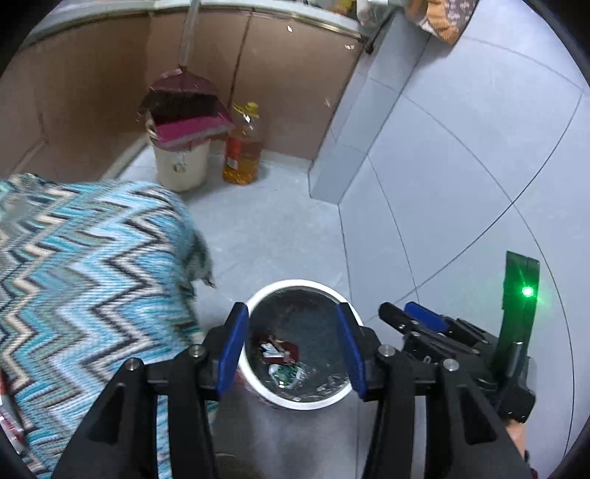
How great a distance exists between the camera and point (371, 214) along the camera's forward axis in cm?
73.5

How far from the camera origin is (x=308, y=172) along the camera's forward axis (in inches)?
43.93

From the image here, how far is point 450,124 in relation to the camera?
0.388 m

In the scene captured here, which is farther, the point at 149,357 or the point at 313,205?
the point at 313,205

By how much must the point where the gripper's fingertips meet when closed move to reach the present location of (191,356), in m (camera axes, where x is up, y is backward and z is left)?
(-0.005, 0.059, 0.037)

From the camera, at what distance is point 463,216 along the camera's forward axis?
35.4 centimetres

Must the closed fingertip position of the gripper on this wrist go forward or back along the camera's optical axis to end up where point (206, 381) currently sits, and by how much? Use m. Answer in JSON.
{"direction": "back", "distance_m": 0.066}

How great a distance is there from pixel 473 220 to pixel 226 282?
66.6 centimetres

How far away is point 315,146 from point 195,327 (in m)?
1.008

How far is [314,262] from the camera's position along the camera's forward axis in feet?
2.685

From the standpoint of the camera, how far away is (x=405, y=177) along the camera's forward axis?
1.857 feet

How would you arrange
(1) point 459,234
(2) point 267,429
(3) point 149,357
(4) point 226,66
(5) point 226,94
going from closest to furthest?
(3) point 149,357 → (1) point 459,234 → (2) point 267,429 → (4) point 226,66 → (5) point 226,94

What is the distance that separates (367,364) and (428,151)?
59.5 centimetres

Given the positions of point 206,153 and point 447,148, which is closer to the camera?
point 447,148

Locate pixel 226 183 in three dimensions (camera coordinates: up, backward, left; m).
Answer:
(0.281, -0.928, 0.284)

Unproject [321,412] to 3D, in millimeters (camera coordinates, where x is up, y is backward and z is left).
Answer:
(-462, -514, -84)

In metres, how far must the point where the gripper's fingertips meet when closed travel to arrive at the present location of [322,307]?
0.356

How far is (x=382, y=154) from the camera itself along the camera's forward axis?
0.710 m

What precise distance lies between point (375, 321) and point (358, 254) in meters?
0.268

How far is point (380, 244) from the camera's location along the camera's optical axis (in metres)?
0.653

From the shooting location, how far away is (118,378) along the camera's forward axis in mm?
52

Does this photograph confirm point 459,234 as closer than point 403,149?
Yes

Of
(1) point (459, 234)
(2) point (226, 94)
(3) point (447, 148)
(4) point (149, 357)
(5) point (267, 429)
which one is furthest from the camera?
(2) point (226, 94)

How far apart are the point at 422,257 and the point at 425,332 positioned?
37.8cm

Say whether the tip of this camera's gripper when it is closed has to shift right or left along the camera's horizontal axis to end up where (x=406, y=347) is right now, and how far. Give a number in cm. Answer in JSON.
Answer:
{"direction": "right", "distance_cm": 8.4}

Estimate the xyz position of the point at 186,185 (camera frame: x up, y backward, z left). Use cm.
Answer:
(25.0, -80.8, 41.9)

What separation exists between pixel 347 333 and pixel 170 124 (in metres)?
0.793
